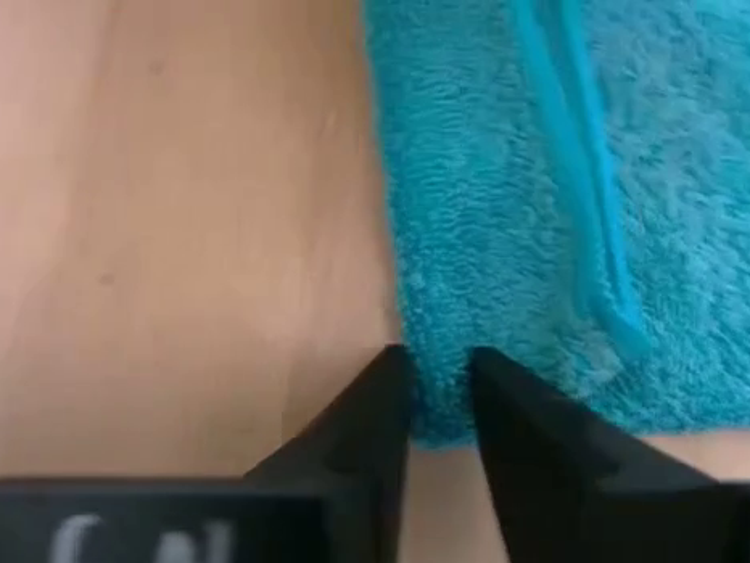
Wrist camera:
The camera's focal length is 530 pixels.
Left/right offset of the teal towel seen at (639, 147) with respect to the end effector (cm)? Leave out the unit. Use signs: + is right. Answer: 4.7
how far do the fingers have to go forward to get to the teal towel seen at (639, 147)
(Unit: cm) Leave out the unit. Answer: 2.5
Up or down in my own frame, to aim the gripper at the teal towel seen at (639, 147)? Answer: up
